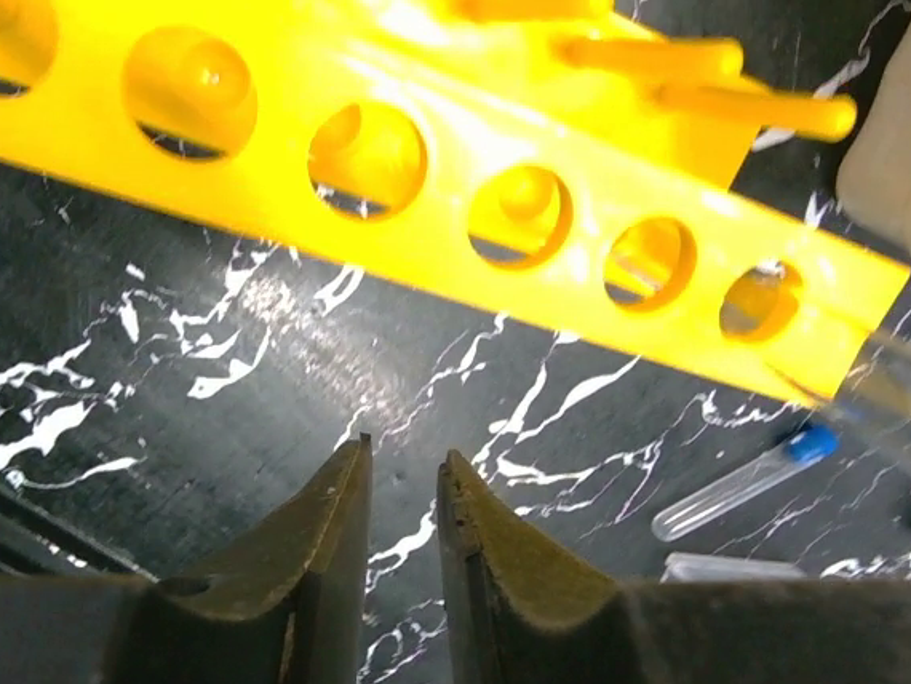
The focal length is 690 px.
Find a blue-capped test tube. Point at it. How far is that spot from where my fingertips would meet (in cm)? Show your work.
Where the fingertips would meet: pixel (400, 457), depth ≈ 14.9 cm
Blue-capped test tube: pixel (811, 446), depth ≈ 29.1 cm
Forward = object depth - fingertip depth = 29.1 - 14.9 = 14.2 cm
Right of the fingertips ≈ 17.2 cm
Down from the fingertips ≈ 1.3 cm
Distance = √(forward² + right² + down²) = √(14.2² + 17.2² + 1.3²) = 22.3 cm
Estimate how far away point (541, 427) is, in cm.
27.0
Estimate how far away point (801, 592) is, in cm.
3.4
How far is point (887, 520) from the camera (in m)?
0.336
